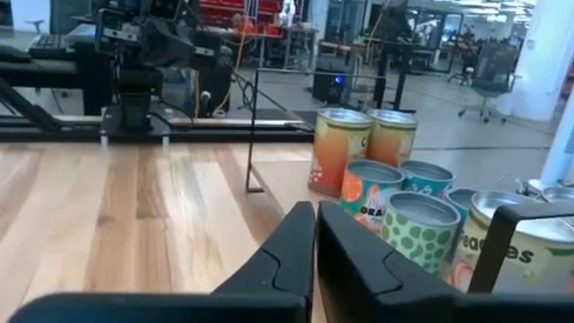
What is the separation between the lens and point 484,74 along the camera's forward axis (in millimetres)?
4940

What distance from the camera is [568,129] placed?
9.397 ft

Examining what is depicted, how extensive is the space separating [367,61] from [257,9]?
1.564 metres

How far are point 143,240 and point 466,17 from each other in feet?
17.939

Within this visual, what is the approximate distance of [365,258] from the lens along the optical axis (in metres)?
0.072

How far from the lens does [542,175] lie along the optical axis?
3.024 meters

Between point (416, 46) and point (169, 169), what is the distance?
4.855 meters

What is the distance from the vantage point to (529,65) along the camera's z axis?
4.691 metres

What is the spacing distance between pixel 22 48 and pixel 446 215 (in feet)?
3.759

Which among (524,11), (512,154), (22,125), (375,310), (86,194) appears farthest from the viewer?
(524,11)

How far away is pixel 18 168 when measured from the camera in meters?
0.538

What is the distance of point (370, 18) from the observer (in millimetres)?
4885

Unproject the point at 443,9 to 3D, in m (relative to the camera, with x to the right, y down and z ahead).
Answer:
(2.019, -1.965, 4.908)

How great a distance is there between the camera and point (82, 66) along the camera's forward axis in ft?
3.272

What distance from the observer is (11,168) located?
535mm

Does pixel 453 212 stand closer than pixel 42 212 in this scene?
Yes

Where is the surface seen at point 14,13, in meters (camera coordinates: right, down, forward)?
(-3.163, -1.717, 4.257)

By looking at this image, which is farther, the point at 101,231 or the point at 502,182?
the point at 502,182

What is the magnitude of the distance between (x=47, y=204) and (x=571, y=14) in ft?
18.225

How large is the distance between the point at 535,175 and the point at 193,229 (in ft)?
11.601

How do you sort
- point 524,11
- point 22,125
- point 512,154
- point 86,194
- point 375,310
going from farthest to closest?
point 524,11 → point 512,154 → point 22,125 → point 86,194 → point 375,310

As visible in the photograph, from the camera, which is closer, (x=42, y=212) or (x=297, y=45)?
(x=42, y=212)

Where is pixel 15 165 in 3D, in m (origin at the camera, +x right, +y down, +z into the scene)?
(-0.402, 0.005, 0.549)
